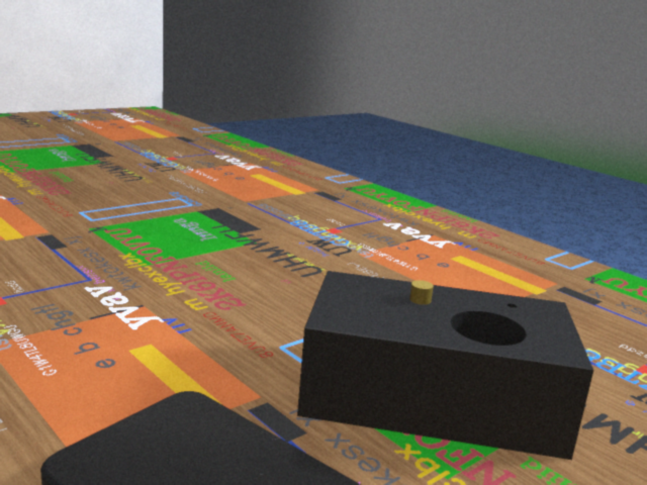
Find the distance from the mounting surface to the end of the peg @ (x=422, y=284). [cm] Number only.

0.8

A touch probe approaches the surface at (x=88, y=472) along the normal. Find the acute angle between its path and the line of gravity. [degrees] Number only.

0

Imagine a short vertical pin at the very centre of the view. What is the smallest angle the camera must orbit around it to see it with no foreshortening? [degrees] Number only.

20

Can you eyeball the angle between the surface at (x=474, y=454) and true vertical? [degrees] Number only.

90

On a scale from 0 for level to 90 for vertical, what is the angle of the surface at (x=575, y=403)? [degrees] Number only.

90

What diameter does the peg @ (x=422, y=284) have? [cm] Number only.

1.0

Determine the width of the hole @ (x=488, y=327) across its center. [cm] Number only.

3.3

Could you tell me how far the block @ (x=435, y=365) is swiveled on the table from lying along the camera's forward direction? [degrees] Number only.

83

